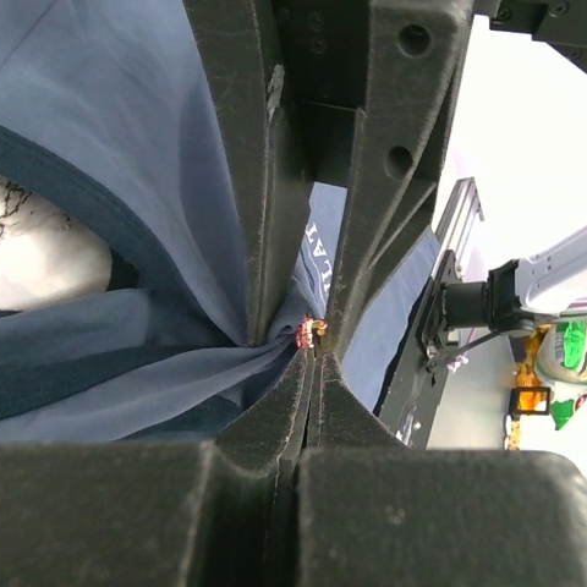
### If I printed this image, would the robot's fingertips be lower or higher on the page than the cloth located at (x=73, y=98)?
Lower.

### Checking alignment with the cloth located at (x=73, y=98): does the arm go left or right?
Left.

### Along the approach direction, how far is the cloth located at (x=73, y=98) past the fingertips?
Approx. 0.116 metres.

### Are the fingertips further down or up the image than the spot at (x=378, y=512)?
Up.

